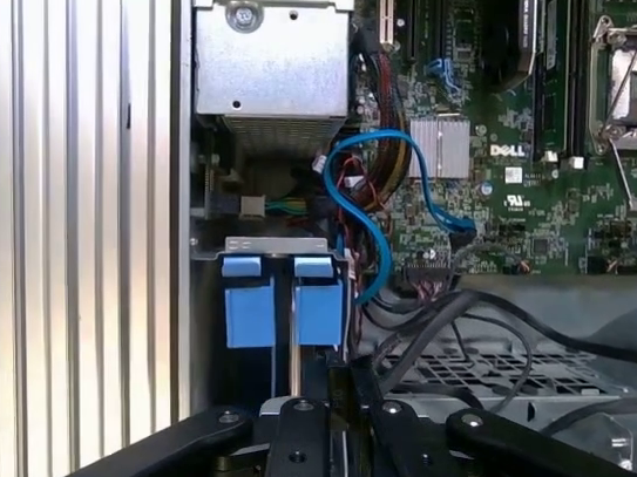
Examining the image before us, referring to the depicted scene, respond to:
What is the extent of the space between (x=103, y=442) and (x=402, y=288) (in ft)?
0.829

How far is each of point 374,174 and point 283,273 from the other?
10.3 cm

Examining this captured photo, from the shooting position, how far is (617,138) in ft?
1.147

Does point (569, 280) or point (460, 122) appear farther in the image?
point (569, 280)

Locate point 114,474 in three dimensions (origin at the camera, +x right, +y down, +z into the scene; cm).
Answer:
(-3.8, 4.4, 8.5)

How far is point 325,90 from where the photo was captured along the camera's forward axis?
19.0 centimetres

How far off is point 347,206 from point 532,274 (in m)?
0.202

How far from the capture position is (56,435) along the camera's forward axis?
13.31 inches

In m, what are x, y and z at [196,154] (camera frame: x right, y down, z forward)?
(-0.053, -0.037, 0.199)

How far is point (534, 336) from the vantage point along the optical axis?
363 millimetres

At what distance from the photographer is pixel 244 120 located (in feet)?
0.637

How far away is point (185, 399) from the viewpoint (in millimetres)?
188

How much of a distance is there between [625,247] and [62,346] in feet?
1.410

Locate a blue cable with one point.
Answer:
(361, 218)

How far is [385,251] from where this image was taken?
24.6cm

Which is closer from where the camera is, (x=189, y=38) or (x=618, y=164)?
(x=189, y=38)

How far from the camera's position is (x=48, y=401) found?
1.105 ft

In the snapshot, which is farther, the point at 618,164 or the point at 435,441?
the point at 618,164
